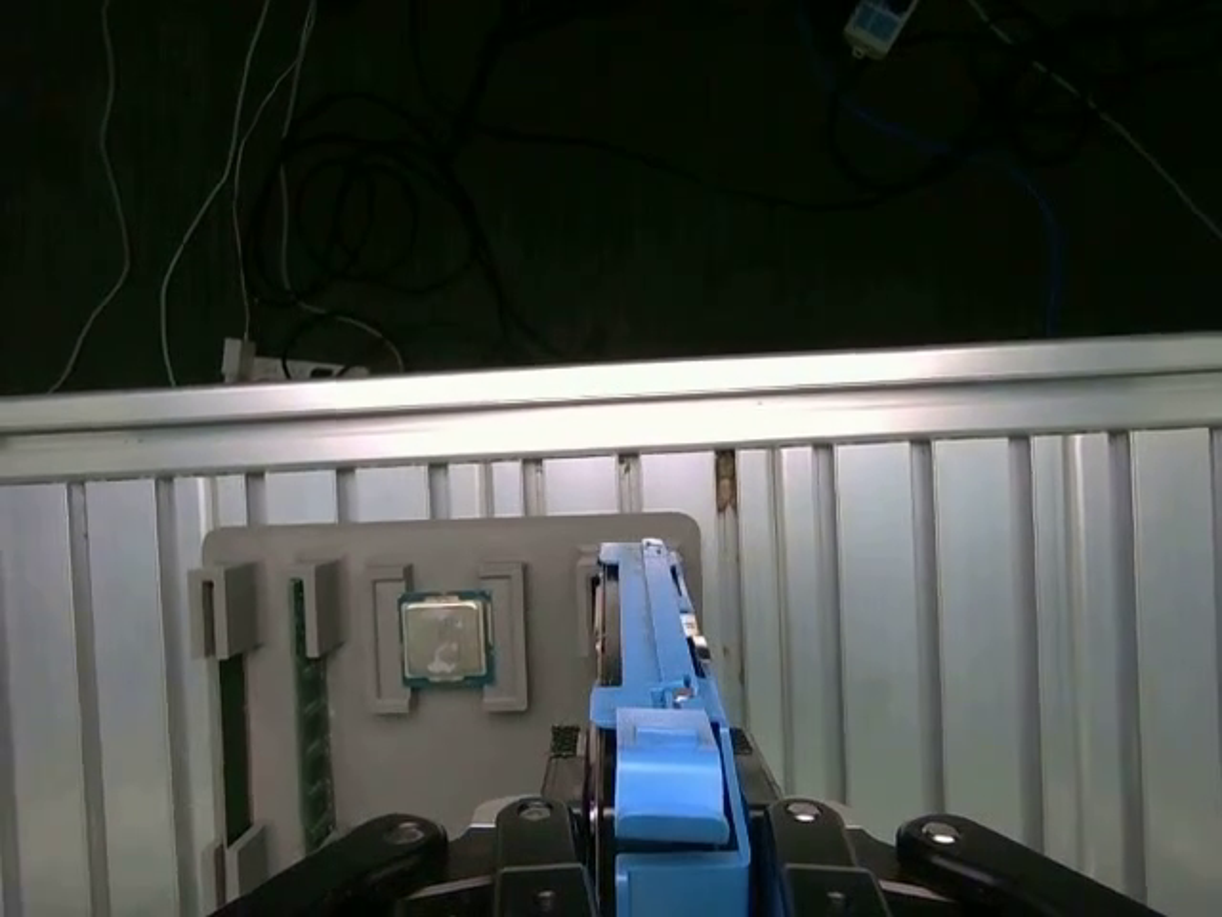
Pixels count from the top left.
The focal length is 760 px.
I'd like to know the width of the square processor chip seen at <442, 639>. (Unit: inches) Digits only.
1.4
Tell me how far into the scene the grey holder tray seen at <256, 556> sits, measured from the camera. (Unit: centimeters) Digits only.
31.2
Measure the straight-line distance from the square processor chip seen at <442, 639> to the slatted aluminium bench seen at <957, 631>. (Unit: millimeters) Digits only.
210
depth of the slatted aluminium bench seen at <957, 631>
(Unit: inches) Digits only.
12.2
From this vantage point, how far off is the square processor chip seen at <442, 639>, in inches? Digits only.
11.8
